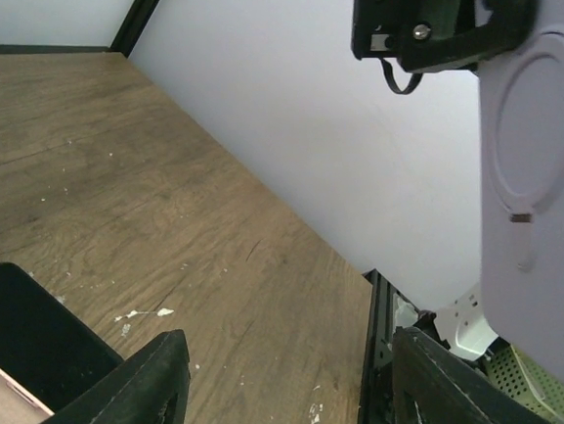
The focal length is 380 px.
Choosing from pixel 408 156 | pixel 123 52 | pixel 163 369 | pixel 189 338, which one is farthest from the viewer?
pixel 123 52

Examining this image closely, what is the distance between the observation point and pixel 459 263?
80.6 centimetres

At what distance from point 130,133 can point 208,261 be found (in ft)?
0.82

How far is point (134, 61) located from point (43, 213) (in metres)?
0.54

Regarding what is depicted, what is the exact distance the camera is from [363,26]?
0.665 feet

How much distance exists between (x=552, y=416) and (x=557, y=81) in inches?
36.60

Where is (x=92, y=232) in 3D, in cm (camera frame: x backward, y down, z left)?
(-43.7, 2.3, 21.6)

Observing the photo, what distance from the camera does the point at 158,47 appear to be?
80.5cm

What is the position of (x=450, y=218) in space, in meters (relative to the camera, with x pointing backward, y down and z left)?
(-0.776, 0.014, -0.344)

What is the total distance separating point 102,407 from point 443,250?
0.83 m

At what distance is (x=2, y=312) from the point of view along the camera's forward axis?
0.32 m

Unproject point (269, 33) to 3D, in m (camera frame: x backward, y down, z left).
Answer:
(-0.735, -0.343, 0.024)

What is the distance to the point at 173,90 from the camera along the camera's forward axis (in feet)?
2.72

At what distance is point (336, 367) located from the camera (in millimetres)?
555

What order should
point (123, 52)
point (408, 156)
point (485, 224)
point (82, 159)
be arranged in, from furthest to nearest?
point (123, 52) > point (408, 156) > point (82, 159) > point (485, 224)

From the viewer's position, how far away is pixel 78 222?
0.43 m

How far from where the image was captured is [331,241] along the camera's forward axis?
861mm

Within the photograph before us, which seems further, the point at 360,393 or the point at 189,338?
the point at 360,393

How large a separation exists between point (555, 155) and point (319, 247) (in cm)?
66.6

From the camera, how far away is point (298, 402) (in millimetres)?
465

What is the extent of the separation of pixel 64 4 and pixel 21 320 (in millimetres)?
540

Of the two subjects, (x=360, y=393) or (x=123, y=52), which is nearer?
(x=360, y=393)

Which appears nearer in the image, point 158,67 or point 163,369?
point 163,369
